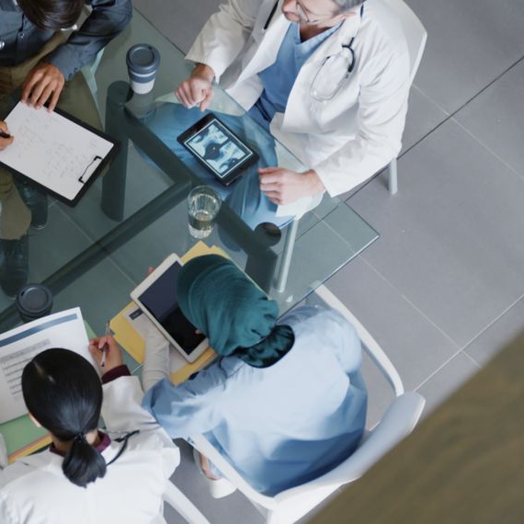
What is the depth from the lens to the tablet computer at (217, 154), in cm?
255.9
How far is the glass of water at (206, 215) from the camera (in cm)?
248.2
